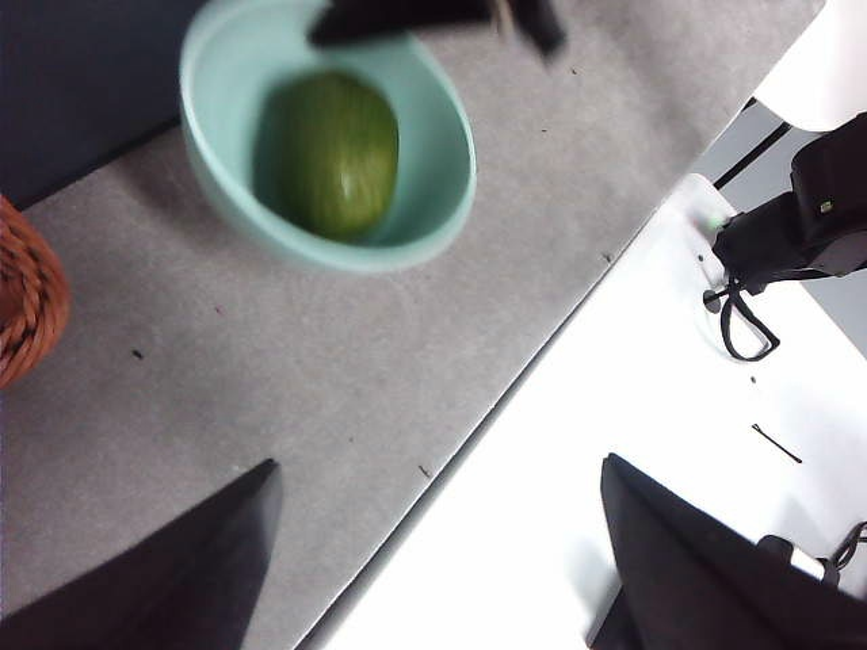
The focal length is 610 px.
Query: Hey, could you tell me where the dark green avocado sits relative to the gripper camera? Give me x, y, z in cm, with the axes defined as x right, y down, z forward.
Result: (-4.9, -7.6, 27.2)
